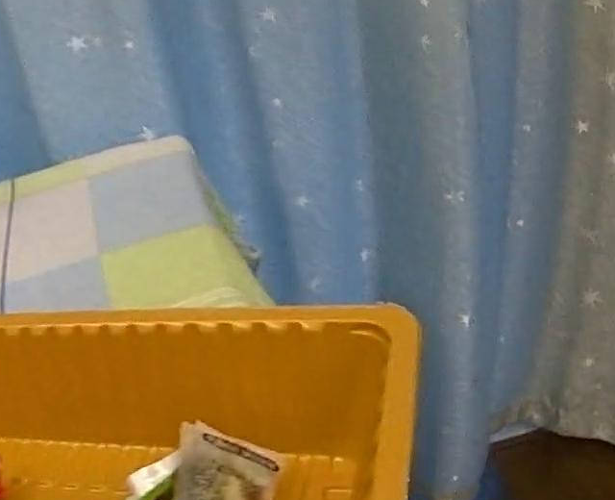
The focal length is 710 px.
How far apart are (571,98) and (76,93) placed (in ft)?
2.251

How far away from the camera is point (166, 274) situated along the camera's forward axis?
0.485m

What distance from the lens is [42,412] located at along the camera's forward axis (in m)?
0.349

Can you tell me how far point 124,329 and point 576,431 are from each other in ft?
3.810

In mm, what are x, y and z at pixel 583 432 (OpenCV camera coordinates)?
(531, 315, 1272)

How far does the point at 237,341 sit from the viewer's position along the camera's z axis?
31.8cm

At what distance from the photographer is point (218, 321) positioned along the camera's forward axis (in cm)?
31.8

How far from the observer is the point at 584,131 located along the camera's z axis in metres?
1.037

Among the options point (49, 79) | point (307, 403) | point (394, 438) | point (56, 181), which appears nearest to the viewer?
point (394, 438)

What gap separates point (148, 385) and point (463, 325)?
2.299 feet

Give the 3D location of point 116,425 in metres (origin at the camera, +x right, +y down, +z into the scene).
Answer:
(-0.094, 0.086, 0.343)

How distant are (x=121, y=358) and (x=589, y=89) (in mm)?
895

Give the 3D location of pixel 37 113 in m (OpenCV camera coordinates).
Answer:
(-0.286, -0.158, 0.748)

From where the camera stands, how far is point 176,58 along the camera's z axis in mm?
767

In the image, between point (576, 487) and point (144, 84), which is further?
point (576, 487)

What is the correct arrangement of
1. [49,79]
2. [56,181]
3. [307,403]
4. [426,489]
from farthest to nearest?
1. [426,489]
2. [49,79]
3. [56,181]
4. [307,403]

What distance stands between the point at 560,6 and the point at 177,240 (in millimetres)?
684

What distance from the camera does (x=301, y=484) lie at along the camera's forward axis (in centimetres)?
31.3

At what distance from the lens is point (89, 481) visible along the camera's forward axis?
1.074 ft

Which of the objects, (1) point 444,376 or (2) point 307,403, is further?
(1) point 444,376

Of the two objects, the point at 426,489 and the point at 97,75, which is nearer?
the point at 97,75

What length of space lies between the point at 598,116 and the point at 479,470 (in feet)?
1.980

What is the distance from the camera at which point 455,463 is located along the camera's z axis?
1.099m
